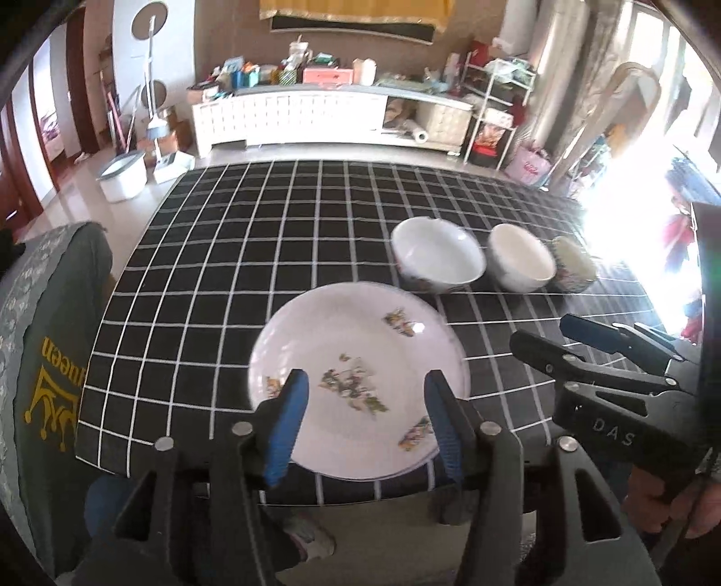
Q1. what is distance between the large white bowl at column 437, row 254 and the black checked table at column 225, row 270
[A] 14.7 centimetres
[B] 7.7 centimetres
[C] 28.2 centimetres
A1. C

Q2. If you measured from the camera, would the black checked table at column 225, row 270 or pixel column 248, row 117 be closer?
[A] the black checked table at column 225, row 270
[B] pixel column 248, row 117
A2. A

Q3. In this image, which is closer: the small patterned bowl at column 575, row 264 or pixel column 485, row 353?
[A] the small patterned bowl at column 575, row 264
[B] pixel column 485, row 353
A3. B

